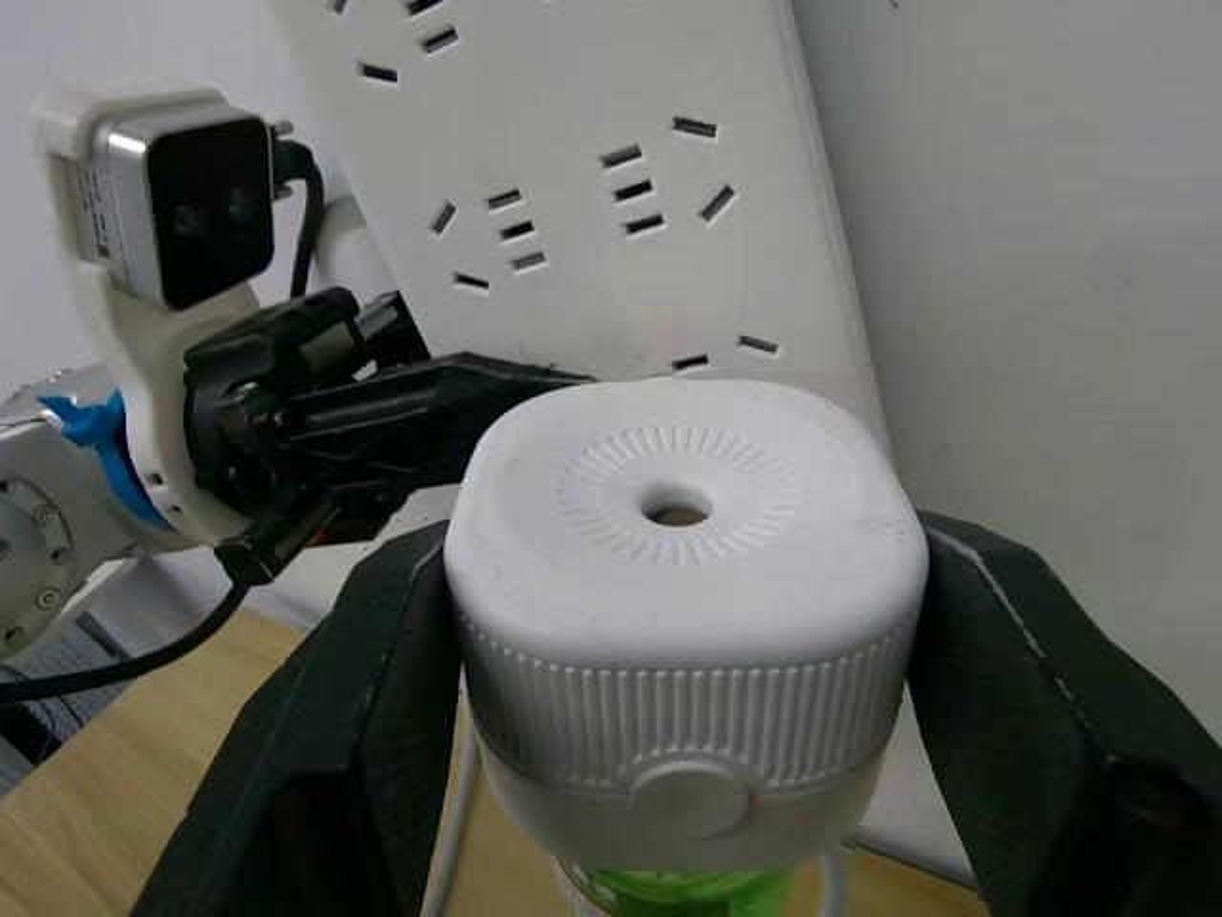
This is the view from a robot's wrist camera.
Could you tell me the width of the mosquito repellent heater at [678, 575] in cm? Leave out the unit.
4.9
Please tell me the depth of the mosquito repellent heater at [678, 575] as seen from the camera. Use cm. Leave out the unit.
7.9
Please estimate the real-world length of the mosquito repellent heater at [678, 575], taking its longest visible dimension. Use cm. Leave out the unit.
6.9
